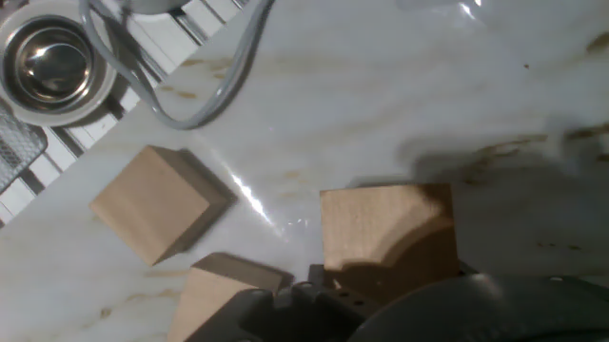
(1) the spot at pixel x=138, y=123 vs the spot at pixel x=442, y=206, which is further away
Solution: The spot at pixel x=138, y=123.
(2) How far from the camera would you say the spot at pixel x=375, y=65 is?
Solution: 0.350 meters.
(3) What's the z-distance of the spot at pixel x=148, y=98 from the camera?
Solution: 0.344 meters.
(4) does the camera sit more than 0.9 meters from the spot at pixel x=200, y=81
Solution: No.
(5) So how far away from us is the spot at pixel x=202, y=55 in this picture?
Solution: 0.353 meters.
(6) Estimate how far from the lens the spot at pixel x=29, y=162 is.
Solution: 0.351 meters.
